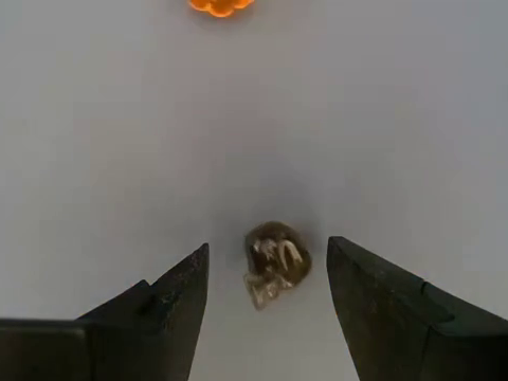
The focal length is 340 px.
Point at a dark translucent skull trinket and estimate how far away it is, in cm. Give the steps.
Location: (275, 261)
Edges: (253, 228), (287, 289)
Size in pixels = sqrt((287 - 253)^2 + (289 - 228)^2) = 70 px
Physical size: about 2.2 cm
Distance = focal length * physical size / size in pixels = 340 * 2.2 / 70 = 10.7 cm
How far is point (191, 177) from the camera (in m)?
0.111
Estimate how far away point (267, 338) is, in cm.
11.8
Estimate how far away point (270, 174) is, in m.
0.111
